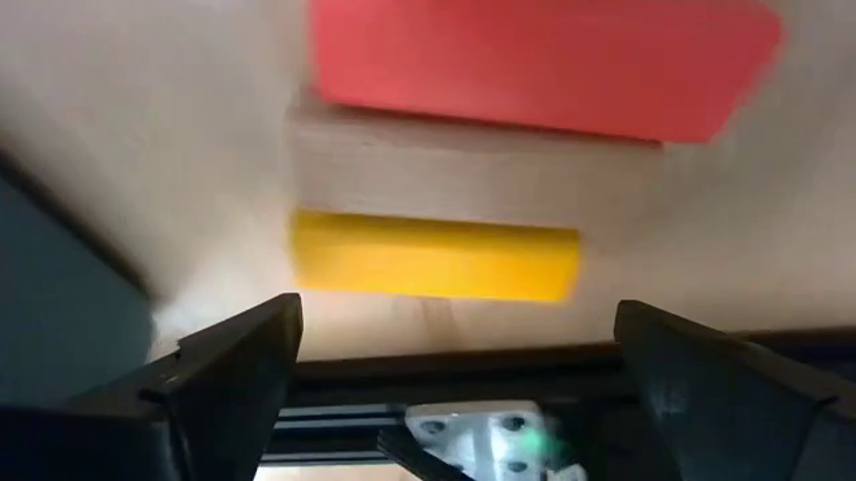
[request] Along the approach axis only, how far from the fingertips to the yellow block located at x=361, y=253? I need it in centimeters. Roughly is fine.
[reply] 1 cm
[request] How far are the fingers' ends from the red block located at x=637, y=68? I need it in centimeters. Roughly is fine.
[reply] 7 cm
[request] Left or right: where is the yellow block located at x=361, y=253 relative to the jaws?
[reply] left
